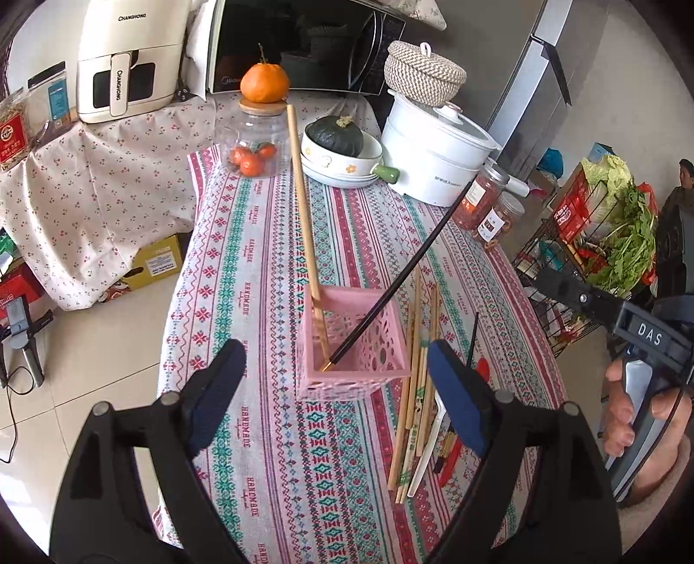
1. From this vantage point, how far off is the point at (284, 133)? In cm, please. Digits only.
44.1
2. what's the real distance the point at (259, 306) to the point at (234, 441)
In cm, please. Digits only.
14.9
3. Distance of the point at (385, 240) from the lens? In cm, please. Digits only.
41.3
